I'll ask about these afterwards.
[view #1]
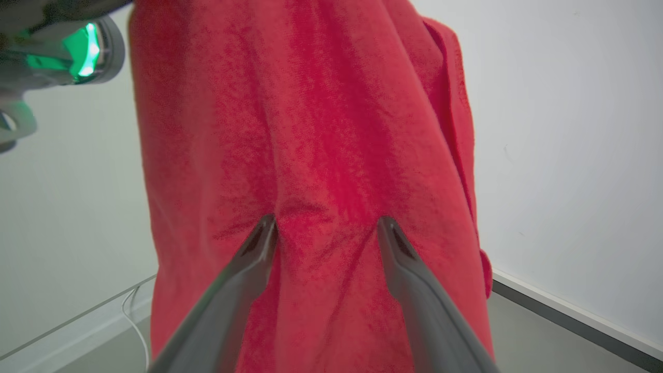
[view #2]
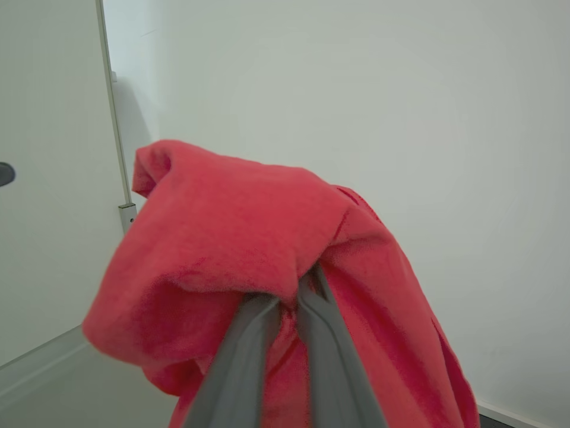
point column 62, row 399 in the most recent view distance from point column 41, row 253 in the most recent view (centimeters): 31.6
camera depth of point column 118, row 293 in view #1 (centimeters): 58.1
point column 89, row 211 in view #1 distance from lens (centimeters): 49.4
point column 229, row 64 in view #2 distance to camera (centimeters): 62.2
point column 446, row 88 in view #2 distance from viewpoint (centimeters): 43.5
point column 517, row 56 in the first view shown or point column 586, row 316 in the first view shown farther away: point column 586, row 316 in the first view shown
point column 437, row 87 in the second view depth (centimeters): 44.1
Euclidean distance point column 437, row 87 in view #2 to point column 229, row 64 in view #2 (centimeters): 41.9
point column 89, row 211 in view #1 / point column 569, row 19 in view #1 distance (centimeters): 89.0
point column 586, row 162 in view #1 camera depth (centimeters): 38.9
